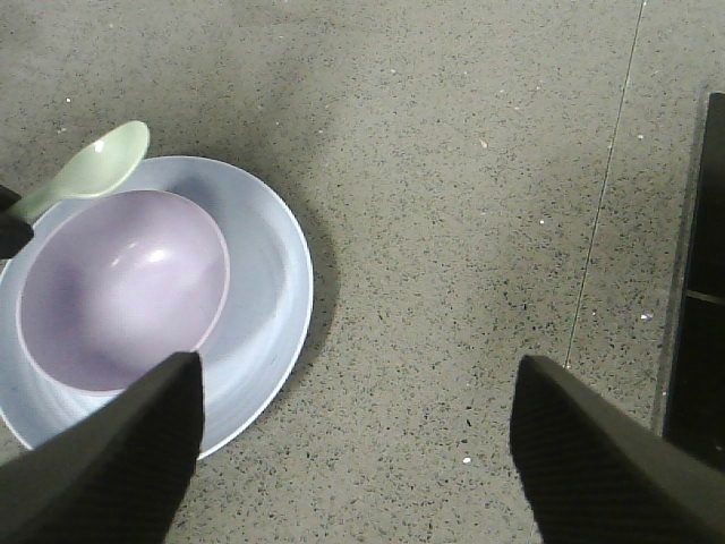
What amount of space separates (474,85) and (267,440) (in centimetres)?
31.3

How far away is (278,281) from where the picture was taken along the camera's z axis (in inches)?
15.27

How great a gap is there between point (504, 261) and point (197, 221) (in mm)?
209

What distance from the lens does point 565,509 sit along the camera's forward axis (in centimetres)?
9.5

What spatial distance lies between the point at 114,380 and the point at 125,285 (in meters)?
0.085

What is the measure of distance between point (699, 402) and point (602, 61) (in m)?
0.272

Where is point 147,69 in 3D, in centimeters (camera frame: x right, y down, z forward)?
(-19.3, -16.7, 50.4)

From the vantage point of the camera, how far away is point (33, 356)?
0.330m

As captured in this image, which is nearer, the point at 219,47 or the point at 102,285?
the point at 102,285

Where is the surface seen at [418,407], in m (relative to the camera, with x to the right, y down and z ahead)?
(0.034, 0.095, 0.353)

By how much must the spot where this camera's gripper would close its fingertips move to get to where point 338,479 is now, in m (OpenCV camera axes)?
(-0.015, 0.105, 0.219)

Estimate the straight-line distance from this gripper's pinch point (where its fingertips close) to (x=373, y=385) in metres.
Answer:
0.247

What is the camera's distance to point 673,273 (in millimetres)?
374

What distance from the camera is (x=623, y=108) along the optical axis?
43.4cm

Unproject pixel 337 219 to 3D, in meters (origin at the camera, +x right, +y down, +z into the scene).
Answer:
(-0.020, -0.027, 0.417)

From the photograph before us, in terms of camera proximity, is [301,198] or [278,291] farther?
[301,198]

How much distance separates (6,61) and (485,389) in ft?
1.710

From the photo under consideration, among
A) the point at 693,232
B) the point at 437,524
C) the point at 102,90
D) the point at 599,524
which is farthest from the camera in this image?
the point at 102,90

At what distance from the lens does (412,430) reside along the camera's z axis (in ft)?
1.139

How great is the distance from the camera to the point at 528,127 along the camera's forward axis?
1.427 feet

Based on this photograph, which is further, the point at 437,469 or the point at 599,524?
the point at 437,469

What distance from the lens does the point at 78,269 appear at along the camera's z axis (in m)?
0.379

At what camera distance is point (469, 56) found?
472 millimetres

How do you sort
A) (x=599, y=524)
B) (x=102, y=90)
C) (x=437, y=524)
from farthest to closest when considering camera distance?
(x=102, y=90) → (x=437, y=524) → (x=599, y=524)

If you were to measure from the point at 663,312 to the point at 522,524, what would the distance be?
16.0cm

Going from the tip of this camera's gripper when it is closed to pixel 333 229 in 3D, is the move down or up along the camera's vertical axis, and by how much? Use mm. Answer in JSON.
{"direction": "up", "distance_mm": 50}

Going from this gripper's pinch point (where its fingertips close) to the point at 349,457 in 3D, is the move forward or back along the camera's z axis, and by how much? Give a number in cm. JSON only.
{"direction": "forward", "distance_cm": 22.4}
